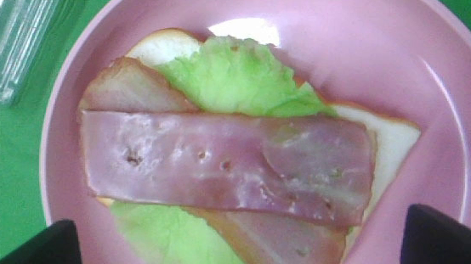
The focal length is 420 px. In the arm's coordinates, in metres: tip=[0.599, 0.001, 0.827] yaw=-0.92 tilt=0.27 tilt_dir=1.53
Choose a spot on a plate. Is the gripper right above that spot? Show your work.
Plate: at (358, 30)
Spot straight below the gripper: (259, 178)
Offset right in the image ≈ 0.038 m
Offset up in the image ≈ 0.063 m
Image right, in the arm's axes = (cos(yaw), sin(yaw)) = (cos(-0.92), sin(-0.92)) = (0.606, -0.796)
Image up, in the arm's axes = (-sin(yaw), cos(yaw)) = (0.796, 0.606)
Move = offset right × image right + offset up × image up = 0.038 × (0.606, -0.796) + 0.063 × (0.796, 0.606) = (0.073, 0.008) m
Goal = tip + move = (0.599, 0.001) + (0.073, 0.008) = (0.672, 0.009) m
Distance to move = √(0.073² + 0.008²) = 0.073 m
Lined up (within 0.02 m)? 0.073 ≥ 0.02, so no
